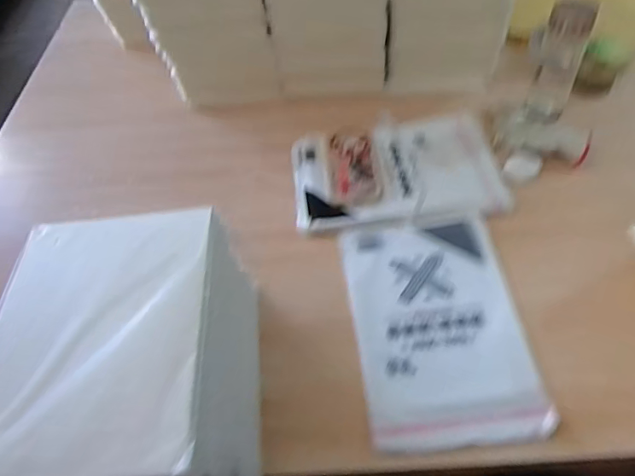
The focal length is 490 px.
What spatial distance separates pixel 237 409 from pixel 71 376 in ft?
0.514

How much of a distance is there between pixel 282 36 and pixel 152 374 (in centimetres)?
70.4

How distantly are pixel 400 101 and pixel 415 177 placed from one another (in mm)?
253

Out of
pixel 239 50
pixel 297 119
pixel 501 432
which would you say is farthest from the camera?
pixel 297 119

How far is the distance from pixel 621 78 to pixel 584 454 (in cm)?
71.9

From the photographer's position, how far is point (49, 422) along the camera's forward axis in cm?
36.0

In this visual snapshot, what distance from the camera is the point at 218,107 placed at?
888mm

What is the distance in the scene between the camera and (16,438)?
14.00 inches

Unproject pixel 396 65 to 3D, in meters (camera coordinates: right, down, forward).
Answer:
(0.150, -0.327, 0.927)

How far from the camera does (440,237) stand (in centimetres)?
72.6

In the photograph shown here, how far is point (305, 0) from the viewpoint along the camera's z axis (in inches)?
34.75

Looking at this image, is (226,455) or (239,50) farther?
(239,50)

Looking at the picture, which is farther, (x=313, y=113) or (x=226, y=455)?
(x=313, y=113)

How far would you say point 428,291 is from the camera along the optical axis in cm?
67.2

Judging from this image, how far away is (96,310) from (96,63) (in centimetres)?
94.5

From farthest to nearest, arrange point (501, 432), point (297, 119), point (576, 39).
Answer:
point (297, 119), point (576, 39), point (501, 432)

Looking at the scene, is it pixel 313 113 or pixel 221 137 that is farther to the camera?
pixel 313 113

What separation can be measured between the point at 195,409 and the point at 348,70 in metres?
0.836

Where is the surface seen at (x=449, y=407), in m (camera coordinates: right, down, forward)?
(0.153, 0.197, 0.569)

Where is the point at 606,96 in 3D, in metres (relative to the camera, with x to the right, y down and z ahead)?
(0.530, -0.259, 0.897)

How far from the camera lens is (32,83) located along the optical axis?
106.1cm

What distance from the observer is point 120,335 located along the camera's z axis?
409 millimetres

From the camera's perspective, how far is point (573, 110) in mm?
884
